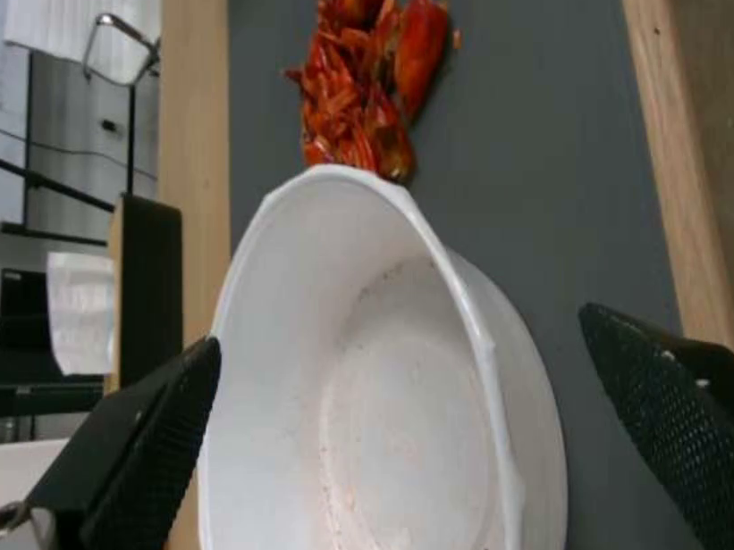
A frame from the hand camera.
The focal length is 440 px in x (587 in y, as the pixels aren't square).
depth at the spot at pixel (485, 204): 26.9 centimeters
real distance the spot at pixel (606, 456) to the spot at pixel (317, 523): 20.9 centimeters
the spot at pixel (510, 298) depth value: 25.3 centimeters
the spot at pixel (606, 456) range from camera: 21.2 centimeters
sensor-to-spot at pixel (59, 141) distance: 222.8 centimeters
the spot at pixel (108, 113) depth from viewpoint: 243.4 centimeters
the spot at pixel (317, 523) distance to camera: 33.1 centimeters
